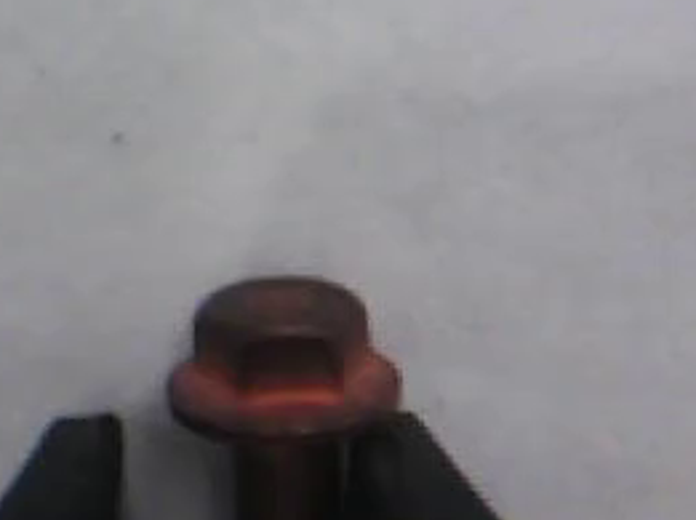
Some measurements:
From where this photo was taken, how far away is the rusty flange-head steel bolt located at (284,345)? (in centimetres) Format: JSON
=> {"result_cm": 11.7}
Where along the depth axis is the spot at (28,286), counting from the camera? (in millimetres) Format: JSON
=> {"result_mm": 133}
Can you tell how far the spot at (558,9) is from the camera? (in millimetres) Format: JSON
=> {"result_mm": 132}
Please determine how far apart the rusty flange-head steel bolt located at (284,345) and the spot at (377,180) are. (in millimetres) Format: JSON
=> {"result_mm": 25}
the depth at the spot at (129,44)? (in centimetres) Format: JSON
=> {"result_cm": 12.8}
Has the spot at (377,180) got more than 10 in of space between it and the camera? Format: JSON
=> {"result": false}
